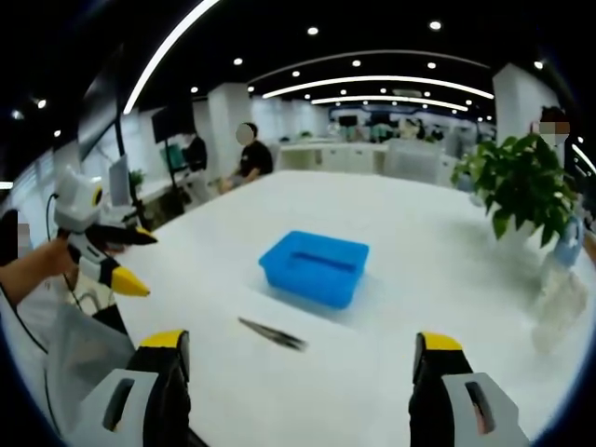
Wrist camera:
Q1. What is the distance between the camera and point (393, 300)?
A1. 11.6 inches.

Q2. Could you estimate how far point (439, 345) is from the camera?
A2. 2.8 inches.

Q3. How far does point (408, 177) lie from the point of view of this shot?
A3. 49.0 inches.

Q4. whether point (237, 332) is farther from the viewer than point (389, 153)
A4. No.

